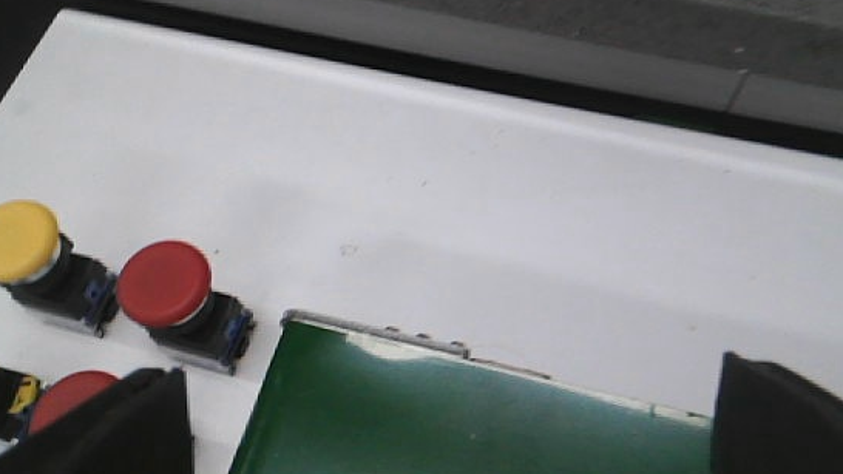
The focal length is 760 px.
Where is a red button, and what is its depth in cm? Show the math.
Position in the image: (164, 281)
Endpoints: (145, 247), (182, 320)
Apparent size = sqrt((182 - 145)**2 + (320 - 247)**2) = 82 px
Actual size ~ 3.6 cm
Depth = focal length * actual size / apparent size = 760 * 3.6 / 82 = 33.4 cm
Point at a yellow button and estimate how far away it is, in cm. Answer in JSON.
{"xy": [13, 241], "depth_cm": 32.1}
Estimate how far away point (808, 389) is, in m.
0.085
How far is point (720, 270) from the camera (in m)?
0.388
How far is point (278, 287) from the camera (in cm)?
38.9
